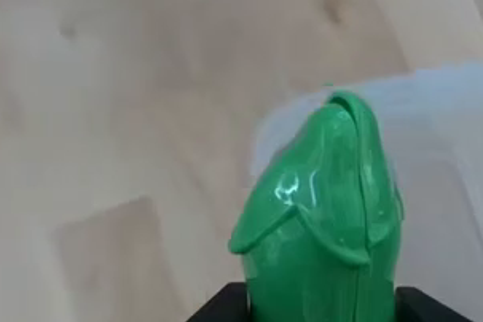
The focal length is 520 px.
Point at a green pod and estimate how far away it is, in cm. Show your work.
Location: (316, 235)
Opposite edges: (251, 299), (394, 299)
Span in the image = 394 - 251 = 143 px
Physical span: about 2.6 cm
Distance = focal length * physical span / span in the image = 520 * 2.6 / 143 = 9.5 cm
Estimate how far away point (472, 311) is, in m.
0.230
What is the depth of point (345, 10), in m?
0.248
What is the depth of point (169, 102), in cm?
23.9
